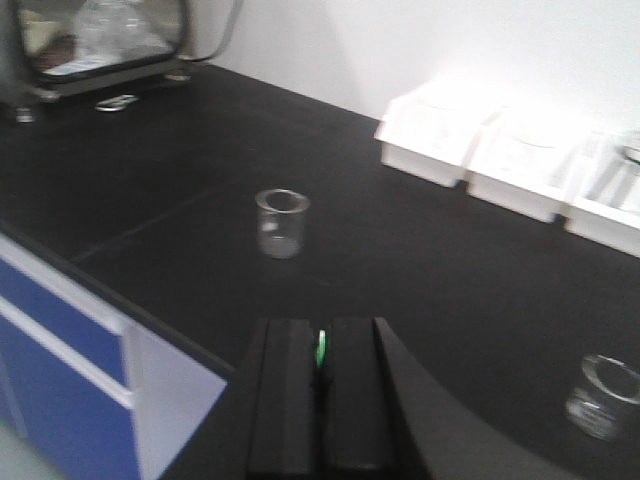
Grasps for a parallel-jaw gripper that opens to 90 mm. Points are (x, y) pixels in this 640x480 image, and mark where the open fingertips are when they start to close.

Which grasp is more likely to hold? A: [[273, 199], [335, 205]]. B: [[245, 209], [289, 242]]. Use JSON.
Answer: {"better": "B", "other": "misses"}

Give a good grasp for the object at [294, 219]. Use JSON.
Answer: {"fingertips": [[249, 216], [311, 222]]}

